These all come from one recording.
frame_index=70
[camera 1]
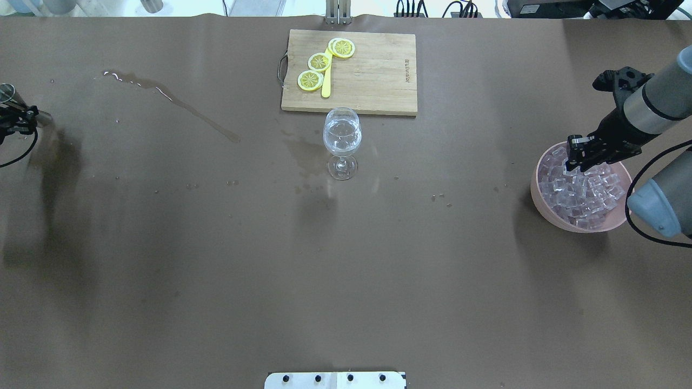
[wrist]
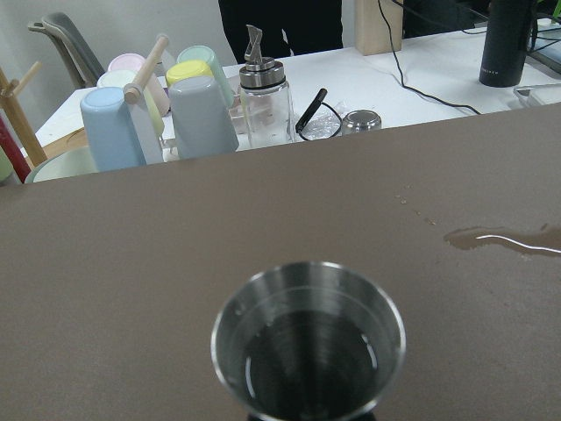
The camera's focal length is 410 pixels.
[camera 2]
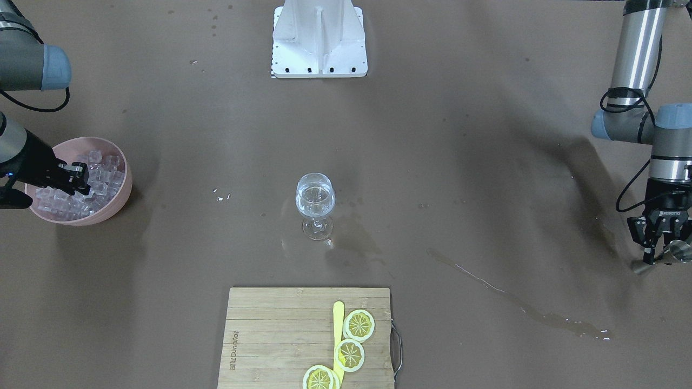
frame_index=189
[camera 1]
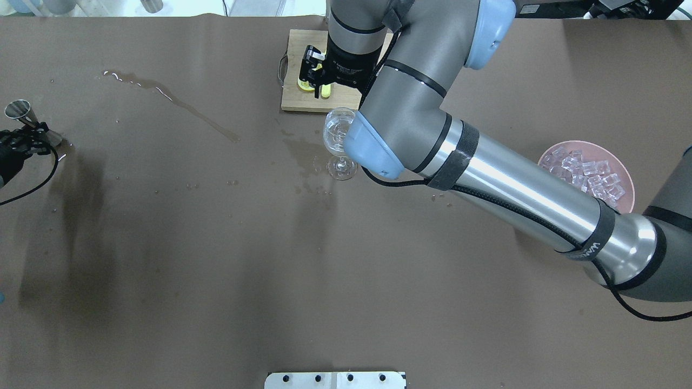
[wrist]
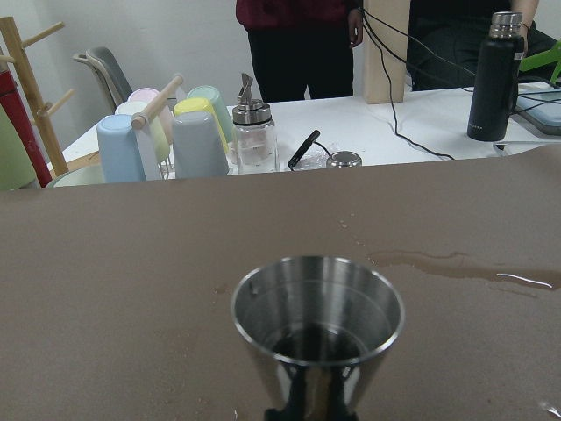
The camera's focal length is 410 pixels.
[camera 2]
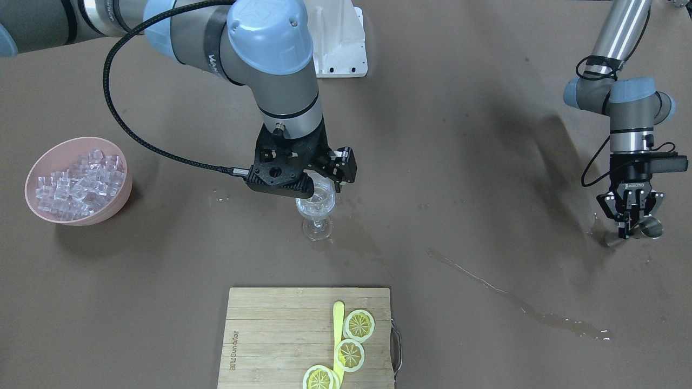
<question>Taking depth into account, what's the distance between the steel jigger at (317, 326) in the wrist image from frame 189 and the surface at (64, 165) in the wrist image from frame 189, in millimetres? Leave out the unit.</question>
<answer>712</answer>
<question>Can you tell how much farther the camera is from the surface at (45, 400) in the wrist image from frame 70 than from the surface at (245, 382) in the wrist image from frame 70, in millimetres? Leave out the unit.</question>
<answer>109</answer>
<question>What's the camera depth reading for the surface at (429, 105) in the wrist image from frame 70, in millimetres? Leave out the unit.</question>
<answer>714</answer>
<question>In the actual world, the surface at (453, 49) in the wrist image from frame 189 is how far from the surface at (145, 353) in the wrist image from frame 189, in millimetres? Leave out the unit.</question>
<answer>1260</answer>
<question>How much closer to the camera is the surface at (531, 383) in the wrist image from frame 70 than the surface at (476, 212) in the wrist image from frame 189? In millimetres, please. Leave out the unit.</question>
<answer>190</answer>
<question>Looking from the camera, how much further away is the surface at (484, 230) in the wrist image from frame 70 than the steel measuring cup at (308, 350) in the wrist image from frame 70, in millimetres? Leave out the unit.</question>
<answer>158</answer>
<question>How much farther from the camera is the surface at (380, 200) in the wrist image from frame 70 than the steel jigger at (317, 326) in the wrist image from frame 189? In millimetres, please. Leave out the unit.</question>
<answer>129</answer>
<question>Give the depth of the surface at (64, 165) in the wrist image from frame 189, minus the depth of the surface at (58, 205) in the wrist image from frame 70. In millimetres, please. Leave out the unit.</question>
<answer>372</answer>
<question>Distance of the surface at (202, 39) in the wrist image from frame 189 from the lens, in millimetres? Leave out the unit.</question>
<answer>2153</answer>
